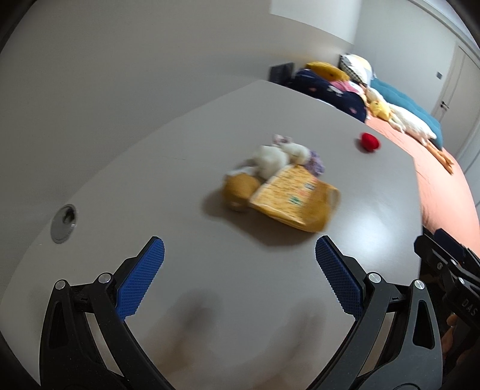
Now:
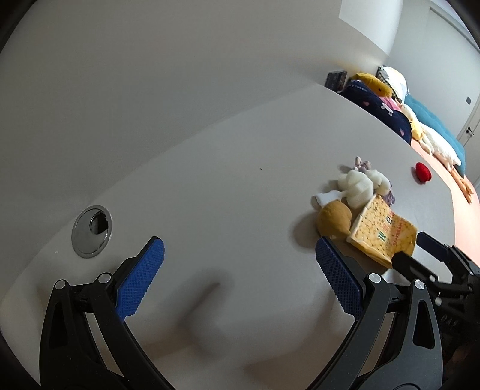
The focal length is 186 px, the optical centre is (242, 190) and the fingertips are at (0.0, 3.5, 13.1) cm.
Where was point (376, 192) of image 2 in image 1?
[294, 162]
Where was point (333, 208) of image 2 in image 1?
[233, 178]
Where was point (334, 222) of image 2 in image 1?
[231, 190]
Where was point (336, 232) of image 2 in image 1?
[236, 199]
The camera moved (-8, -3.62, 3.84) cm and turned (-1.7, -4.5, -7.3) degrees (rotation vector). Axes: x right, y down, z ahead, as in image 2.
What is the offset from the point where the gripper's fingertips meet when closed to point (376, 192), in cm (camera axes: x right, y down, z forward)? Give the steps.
Match in image 1: (294, 162)
Lens distortion: too large to triangulate
Depth by eye ≈ 18.9 cm
Right of the camera ≈ 16.9 cm
Down from the camera ≈ 0.2 cm
Offset = (right, down, depth) - fingertips = (16.9, 0.2, 18.9) - (0.0, 3.5, 13.1) = (16.9, -3.3, 5.8) cm
If I closed now, would that point be between the fingertips? no
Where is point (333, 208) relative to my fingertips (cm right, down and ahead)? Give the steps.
Match in image 1: (233, 178)
Lens distortion: too large to triangulate
Depth by eye ≈ 16.4 cm
Right of the camera ≈ 8.8 cm
Down from the camera ≈ 1.7 cm
Offset = (right, down, depth) - fingertips = (8.8, 1.7, 16.4) - (0.0, 3.5, 13.1) = (8.8, -1.8, 3.3) cm
If I closed now, would that point be between the fingertips? no
